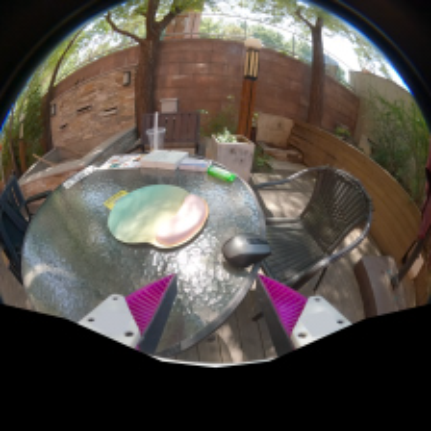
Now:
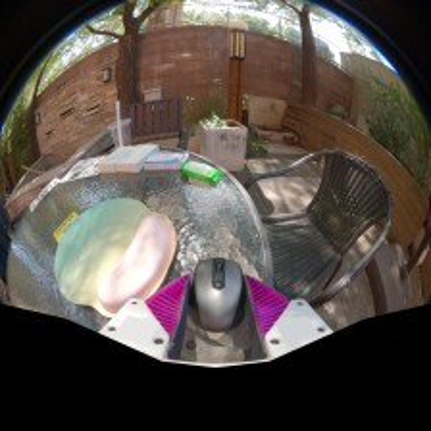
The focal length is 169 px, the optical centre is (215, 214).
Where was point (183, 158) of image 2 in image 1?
[208, 164]
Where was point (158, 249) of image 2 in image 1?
[200, 210]
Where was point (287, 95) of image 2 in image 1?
[295, 114]
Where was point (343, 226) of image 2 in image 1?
[330, 229]
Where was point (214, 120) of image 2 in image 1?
[226, 135]
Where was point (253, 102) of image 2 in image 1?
[261, 120]
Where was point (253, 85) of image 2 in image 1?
[263, 103]
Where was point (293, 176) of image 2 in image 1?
[293, 191]
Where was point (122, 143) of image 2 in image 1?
[156, 147]
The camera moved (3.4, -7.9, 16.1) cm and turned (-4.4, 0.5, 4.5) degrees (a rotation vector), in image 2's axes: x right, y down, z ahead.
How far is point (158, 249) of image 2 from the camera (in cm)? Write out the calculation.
Same point in image 1: (200, 210)
Lens distortion: small
With the camera's turn undone = (200, 210) rotated by (4.4, -0.5, -4.5) degrees = (198, 198)
Disparity in y = 198 - 249 = -51 px
Pixels from centre = 198 - 214 = -16 px
Depth = (focal length · move down - pixels from centre · move ahead) / disparity = (169 · (-7.9) - (-16) · 16.1) / (-51) = (-1335.1 - (-257.6)) / (-51) = -1077.5 / (-51) = 21.1 cm
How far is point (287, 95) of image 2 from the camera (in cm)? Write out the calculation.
Same point in image 1: (295, 114)
Lens distortion: too large to triangulate
Estimated depth ≈ 268.3 cm
